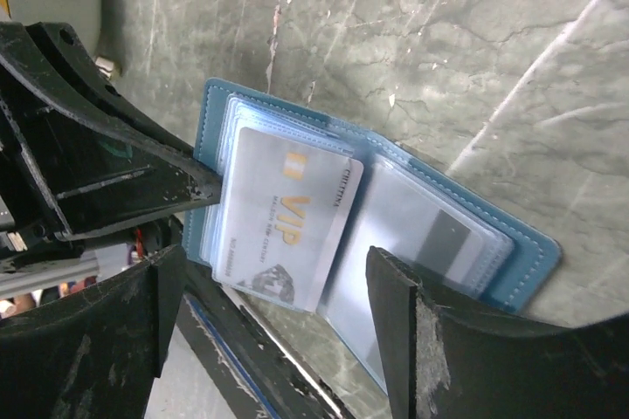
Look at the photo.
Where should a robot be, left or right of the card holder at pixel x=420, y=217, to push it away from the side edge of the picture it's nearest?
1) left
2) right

2

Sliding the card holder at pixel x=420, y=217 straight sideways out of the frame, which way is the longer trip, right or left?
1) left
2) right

1

